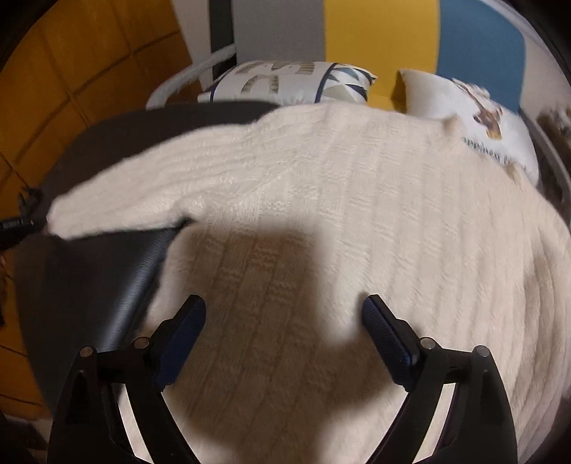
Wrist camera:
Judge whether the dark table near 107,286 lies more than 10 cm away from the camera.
yes
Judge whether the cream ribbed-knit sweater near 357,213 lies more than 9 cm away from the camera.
yes
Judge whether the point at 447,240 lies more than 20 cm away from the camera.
no
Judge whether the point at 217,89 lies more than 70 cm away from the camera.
no
